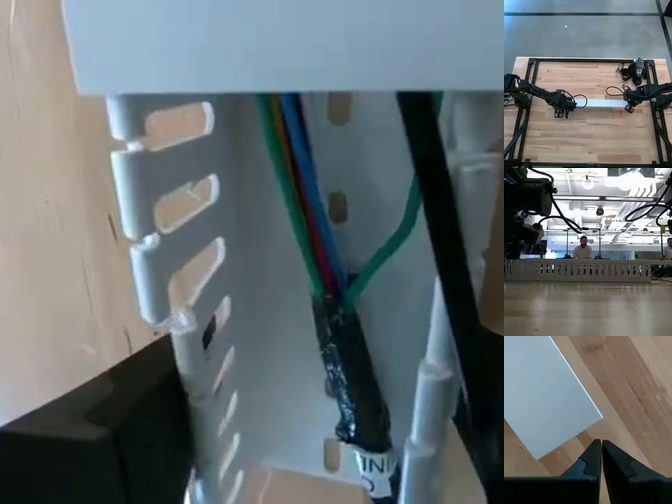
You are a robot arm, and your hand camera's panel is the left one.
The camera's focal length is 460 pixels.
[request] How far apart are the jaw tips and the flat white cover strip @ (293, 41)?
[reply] 2.9 inches
